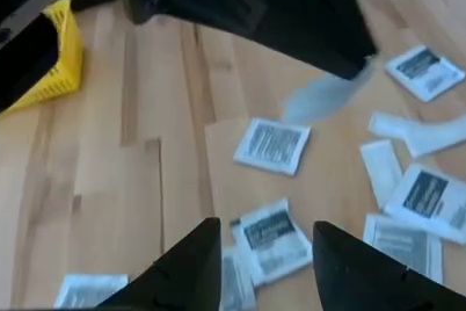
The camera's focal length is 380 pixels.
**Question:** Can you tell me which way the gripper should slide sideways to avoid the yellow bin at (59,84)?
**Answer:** right

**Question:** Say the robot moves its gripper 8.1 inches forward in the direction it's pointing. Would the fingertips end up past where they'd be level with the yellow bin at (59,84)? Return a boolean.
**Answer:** false

